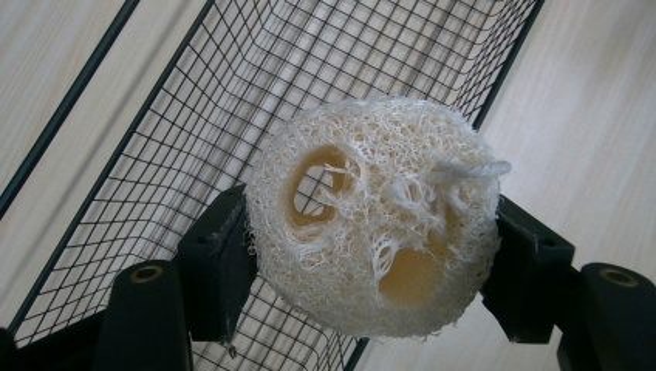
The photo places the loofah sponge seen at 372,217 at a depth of 0.08 meters.
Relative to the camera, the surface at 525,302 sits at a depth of 0.07 meters.
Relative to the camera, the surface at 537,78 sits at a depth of 0.25 meters.
